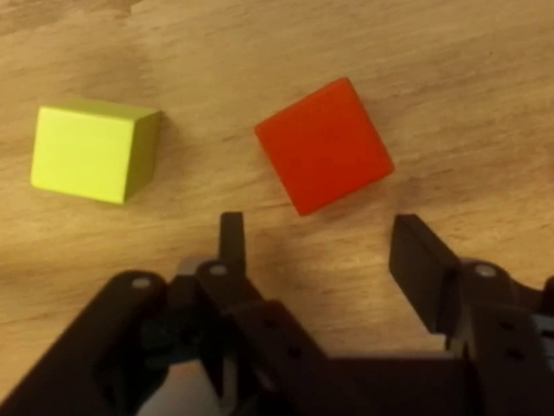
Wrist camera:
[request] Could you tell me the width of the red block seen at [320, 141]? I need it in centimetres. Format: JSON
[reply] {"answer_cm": 3.2}
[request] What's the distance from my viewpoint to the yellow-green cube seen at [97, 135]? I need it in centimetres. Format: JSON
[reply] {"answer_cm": 16.4}
